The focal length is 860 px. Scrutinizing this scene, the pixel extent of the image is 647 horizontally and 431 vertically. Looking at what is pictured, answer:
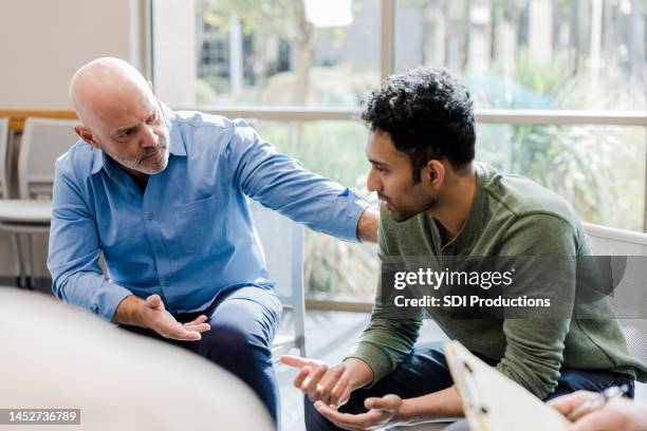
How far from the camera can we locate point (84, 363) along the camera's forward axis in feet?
2.28

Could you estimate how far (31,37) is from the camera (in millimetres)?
4871

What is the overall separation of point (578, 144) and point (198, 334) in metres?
2.79

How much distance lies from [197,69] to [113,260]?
2.61m

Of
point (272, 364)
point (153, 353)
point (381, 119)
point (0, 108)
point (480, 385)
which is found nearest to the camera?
point (153, 353)

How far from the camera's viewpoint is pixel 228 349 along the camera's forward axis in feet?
6.75

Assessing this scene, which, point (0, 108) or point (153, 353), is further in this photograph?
point (0, 108)

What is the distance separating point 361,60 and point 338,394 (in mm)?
3031

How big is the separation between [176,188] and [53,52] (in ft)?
9.40

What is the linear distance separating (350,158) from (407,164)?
2795 millimetres

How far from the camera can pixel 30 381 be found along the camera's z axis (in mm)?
682

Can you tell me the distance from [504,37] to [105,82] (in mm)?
2668

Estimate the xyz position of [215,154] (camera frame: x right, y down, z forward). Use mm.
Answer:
(-297, -167, 2371)

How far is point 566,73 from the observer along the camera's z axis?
14.0 ft

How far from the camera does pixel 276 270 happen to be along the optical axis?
2.76 m

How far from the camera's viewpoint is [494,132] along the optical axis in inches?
170

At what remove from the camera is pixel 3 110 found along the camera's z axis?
4.93m

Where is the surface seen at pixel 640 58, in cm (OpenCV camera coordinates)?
(154, -76, 420)

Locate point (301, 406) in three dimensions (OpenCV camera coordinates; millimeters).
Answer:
(-80, 705, 3191)

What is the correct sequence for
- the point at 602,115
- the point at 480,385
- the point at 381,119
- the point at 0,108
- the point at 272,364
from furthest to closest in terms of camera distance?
the point at 0,108
the point at 602,115
the point at 272,364
the point at 381,119
the point at 480,385

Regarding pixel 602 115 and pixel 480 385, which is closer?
pixel 480 385

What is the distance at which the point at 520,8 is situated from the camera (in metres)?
4.30

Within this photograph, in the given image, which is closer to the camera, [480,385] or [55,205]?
[480,385]
